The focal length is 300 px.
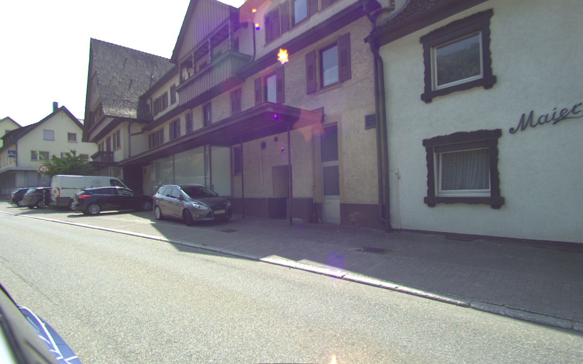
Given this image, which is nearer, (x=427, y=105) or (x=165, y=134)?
(x=427, y=105)

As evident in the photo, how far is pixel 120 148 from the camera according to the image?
25030 millimetres

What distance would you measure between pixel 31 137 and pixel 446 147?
157 feet

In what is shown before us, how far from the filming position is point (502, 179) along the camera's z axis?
6.61 metres

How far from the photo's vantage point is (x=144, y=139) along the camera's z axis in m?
25.5

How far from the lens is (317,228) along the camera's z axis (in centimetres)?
940

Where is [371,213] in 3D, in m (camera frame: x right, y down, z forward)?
(2.54, 0.93, 9.07)

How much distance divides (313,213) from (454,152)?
4.89m

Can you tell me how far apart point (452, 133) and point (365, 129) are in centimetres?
251

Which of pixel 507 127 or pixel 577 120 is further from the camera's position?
pixel 507 127

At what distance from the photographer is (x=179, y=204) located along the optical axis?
1148 centimetres

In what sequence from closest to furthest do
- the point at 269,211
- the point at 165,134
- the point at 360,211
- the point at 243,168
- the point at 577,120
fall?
the point at 577,120 < the point at 360,211 < the point at 269,211 < the point at 243,168 < the point at 165,134

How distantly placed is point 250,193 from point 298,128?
4.15m

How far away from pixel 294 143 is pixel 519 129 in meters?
6.97

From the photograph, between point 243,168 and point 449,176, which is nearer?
point 449,176

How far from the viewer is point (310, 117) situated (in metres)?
10.1

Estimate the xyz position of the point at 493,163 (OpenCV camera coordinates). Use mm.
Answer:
(4612, -367, 6757)

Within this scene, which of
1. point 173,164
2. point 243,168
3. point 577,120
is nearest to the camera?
point 577,120

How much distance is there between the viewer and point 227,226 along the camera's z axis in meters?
10.7

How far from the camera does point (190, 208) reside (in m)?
11.0

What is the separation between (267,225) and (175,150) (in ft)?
27.6

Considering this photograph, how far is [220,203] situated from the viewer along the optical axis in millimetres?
11305

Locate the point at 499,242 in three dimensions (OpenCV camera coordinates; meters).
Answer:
(4.61, 1.30, 6.58)
